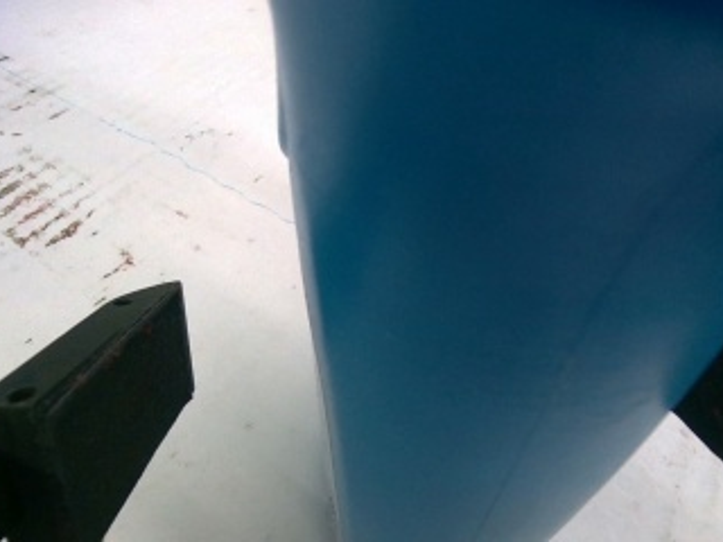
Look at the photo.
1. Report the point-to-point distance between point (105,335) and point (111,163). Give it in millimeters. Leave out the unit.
205
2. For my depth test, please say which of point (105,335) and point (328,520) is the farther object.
point (328,520)
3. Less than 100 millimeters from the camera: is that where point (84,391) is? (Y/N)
Y.
